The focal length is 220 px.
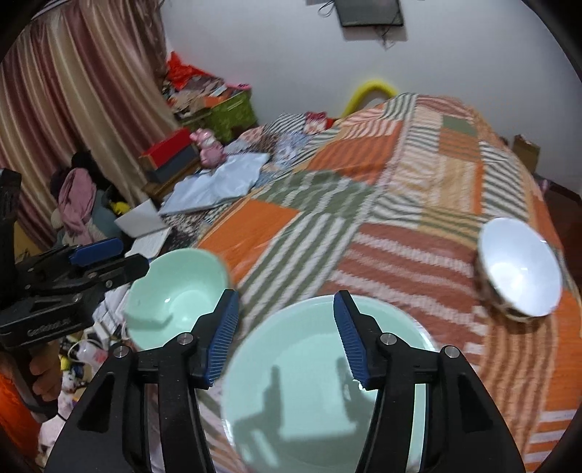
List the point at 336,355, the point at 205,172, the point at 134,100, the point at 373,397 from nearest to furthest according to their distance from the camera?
the point at 373,397
the point at 336,355
the point at 205,172
the point at 134,100

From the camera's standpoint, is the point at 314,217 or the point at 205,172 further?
the point at 205,172

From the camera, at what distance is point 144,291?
250 millimetres

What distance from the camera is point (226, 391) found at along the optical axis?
17.0 cm

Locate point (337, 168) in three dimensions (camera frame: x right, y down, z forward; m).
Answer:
(0.102, -0.143, 0.415)

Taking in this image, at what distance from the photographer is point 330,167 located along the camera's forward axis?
1.401ft

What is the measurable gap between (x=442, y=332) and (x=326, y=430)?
0.458ft

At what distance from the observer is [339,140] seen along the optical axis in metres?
0.520

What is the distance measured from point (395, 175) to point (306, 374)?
0.369m

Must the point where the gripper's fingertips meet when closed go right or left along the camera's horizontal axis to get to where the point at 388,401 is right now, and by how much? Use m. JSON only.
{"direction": "right", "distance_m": 0.029}

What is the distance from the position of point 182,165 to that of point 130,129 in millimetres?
770

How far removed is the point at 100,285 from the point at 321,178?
388 millimetres

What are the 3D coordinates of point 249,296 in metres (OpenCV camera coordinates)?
(-0.043, 0.068, 0.271)

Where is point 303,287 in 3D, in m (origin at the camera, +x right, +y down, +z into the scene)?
(0.022, 0.053, 0.253)

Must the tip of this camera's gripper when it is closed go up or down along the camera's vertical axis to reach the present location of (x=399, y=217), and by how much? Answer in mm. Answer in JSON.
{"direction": "up", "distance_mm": 72}

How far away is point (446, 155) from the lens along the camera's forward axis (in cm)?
37.3

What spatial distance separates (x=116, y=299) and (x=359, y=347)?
0.848m

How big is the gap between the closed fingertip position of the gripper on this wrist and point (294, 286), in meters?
0.134

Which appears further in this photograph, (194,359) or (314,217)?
(314,217)

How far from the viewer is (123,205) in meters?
1.117

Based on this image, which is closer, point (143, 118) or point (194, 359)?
point (194, 359)

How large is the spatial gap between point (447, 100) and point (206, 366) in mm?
854

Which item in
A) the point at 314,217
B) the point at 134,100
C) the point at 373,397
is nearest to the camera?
the point at 373,397

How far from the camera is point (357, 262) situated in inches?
10.17

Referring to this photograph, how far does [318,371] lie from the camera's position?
180 mm

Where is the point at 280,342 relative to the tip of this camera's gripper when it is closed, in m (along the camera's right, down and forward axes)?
(-0.005, 0.060, 0.070)

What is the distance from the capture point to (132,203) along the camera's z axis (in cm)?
135.7
